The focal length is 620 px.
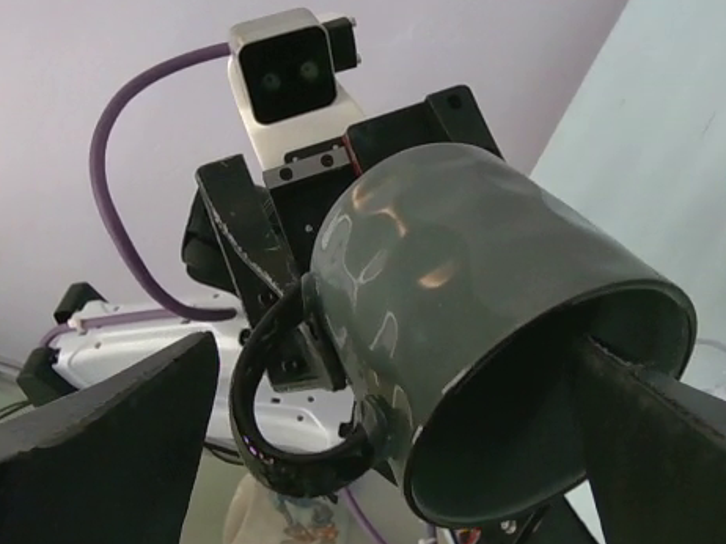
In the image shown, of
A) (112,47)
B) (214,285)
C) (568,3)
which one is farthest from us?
(568,3)

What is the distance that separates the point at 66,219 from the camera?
28.73 inches

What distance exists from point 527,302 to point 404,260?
0.123ft

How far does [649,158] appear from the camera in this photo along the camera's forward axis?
0.550m

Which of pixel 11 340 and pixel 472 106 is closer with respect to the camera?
pixel 472 106

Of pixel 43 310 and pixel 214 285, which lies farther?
pixel 43 310

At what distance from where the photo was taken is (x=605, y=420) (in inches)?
4.67

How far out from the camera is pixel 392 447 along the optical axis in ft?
0.489

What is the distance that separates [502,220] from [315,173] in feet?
0.493

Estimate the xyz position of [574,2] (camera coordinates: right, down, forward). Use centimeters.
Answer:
(26.6, -33.9, 75.4)

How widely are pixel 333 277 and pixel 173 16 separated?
603 millimetres

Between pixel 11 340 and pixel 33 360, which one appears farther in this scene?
pixel 11 340

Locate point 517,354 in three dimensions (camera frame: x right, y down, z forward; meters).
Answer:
(0.045, 0.024, 0.178)

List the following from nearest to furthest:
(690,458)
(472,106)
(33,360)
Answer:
(690,458)
(472,106)
(33,360)

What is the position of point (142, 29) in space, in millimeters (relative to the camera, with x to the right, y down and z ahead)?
(-239, -263, 675)

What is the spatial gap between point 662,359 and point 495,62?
0.675 m

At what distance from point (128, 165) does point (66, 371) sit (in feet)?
1.024

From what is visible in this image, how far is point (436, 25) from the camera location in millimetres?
737

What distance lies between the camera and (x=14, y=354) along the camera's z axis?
779 mm

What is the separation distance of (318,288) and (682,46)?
1.777ft

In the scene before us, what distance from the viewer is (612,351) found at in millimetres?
121

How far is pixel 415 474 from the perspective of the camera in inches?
6.15

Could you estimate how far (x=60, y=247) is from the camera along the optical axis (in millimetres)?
740
